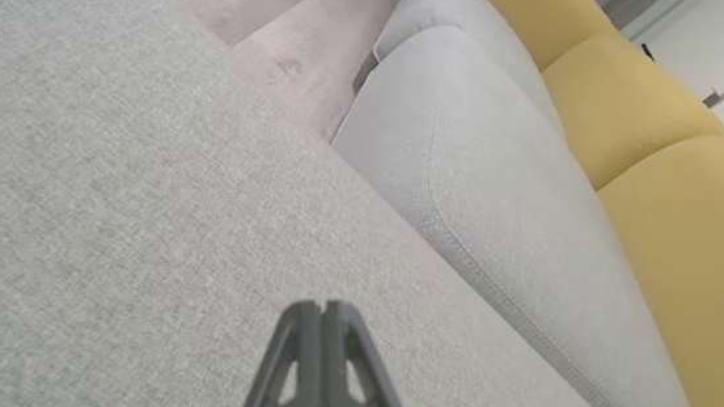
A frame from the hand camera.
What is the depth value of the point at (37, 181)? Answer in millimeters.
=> Approx. 183 mm.
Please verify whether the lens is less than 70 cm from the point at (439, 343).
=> Yep.
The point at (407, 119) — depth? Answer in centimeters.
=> Approx. 87.6 cm.
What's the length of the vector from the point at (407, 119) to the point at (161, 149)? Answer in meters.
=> Approx. 0.655 m.
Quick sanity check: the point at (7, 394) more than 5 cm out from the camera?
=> Yep.
